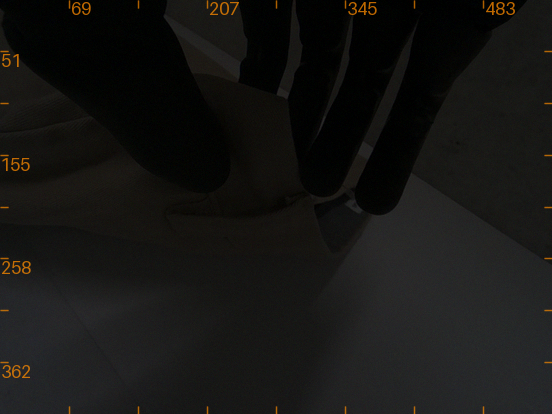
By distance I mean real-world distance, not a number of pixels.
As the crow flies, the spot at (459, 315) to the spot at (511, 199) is 33.0cm.
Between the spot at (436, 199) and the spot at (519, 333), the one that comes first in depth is the spot at (519, 333).
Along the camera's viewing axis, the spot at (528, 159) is 48.1cm out.
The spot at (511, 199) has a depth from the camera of 50.2cm.
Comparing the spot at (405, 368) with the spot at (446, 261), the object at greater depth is the spot at (446, 261).
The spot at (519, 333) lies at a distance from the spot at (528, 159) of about 30.5cm.
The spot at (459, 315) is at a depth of 26.6cm.
